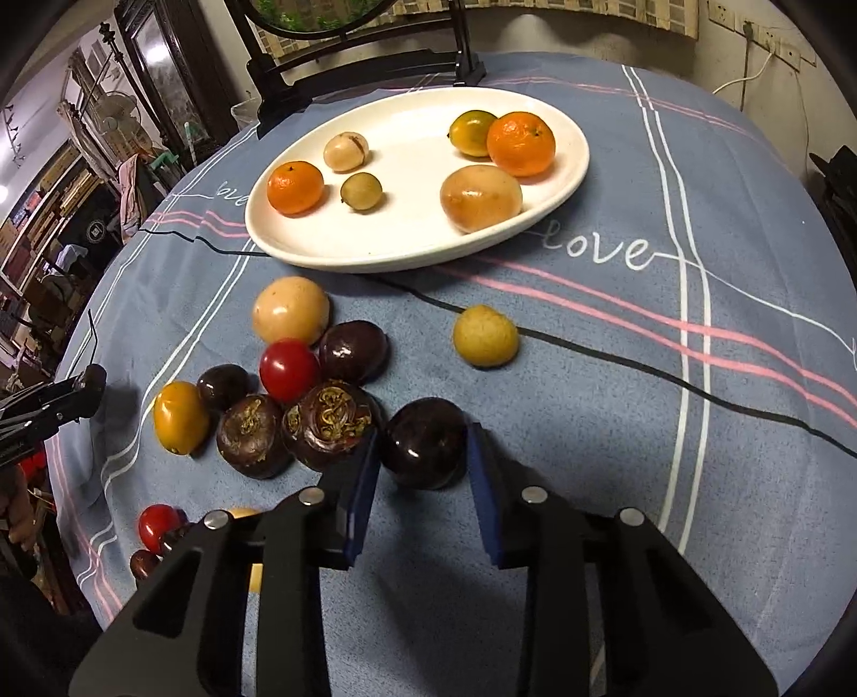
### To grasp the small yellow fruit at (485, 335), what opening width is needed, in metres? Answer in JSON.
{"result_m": 0.030}

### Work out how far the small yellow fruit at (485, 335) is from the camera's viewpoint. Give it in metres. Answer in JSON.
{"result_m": 0.131}

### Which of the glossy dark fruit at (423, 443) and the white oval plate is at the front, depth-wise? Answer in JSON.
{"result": "glossy dark fruit"}

